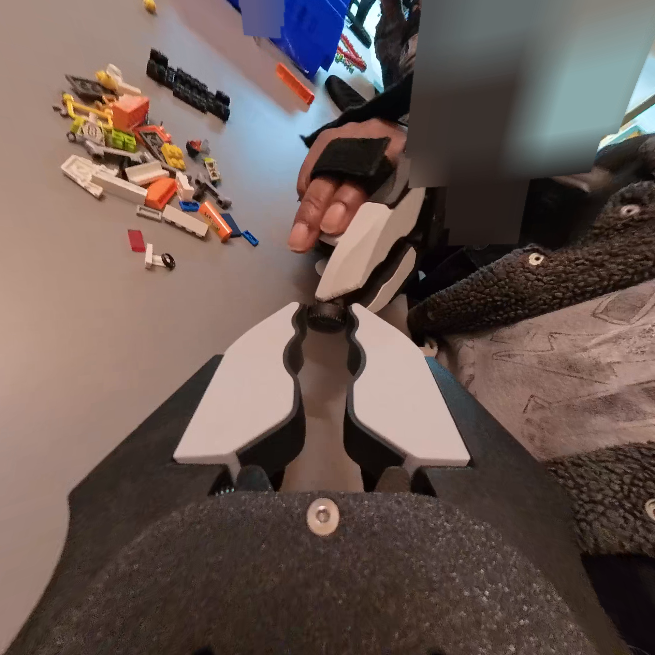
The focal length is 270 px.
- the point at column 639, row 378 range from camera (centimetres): 18.0
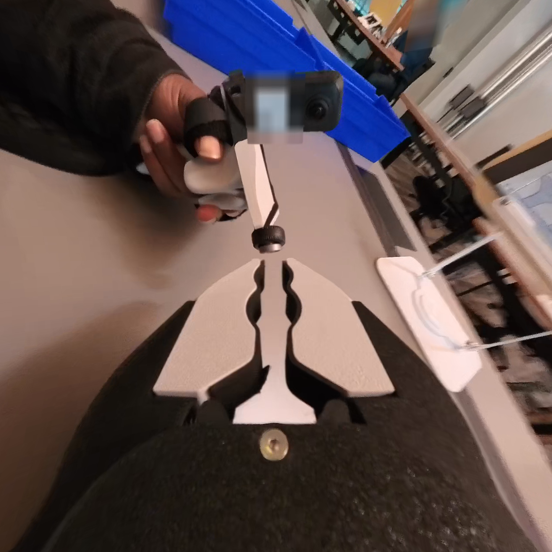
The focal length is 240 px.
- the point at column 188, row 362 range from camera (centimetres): 7.1
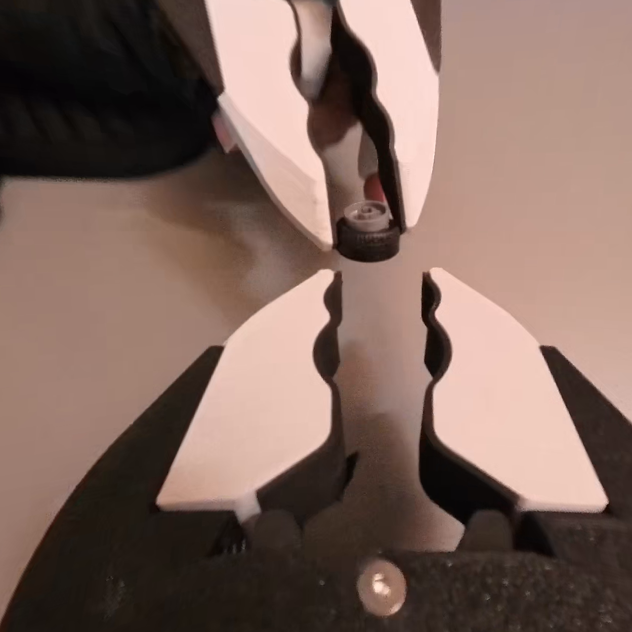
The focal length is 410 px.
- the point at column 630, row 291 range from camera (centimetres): 18.0
